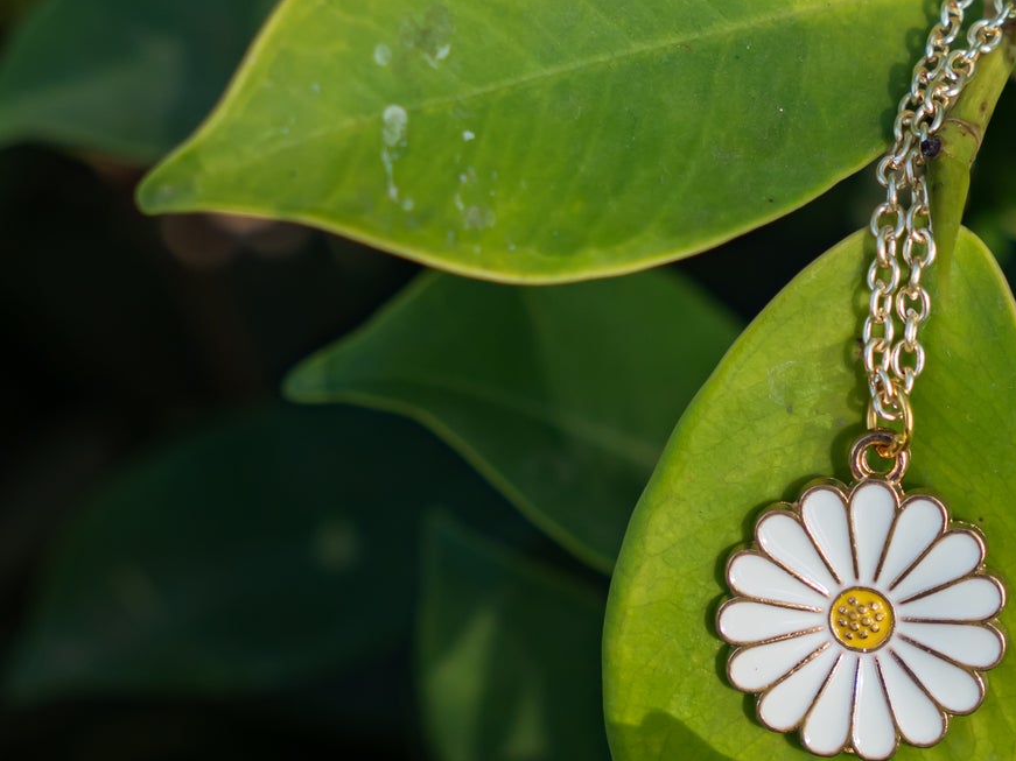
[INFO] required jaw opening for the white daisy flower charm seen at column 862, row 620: 19 mm
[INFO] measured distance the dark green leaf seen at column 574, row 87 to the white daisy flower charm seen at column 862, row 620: 40 mm
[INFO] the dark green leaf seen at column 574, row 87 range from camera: 171 mm
